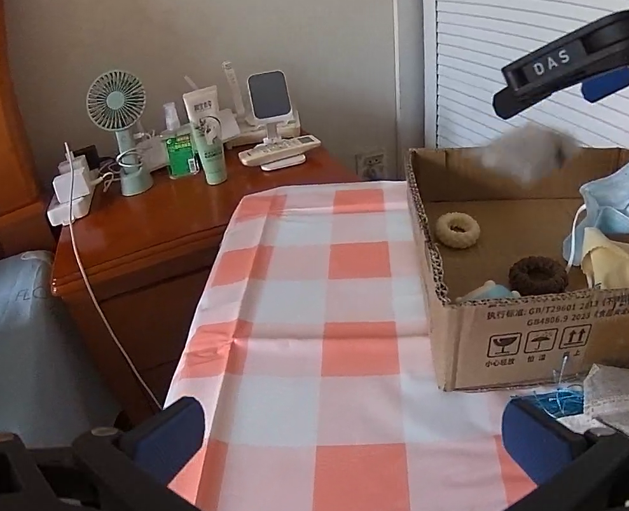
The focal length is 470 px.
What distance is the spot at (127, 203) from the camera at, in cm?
73.8 cm.
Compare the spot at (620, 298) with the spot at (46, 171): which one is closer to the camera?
The spot at (620, 298).
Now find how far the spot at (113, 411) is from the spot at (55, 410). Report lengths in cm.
19.2 cm.
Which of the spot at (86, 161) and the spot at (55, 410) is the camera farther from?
The spot at (86, 161).
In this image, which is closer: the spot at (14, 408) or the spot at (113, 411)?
The spot at (14, 408).
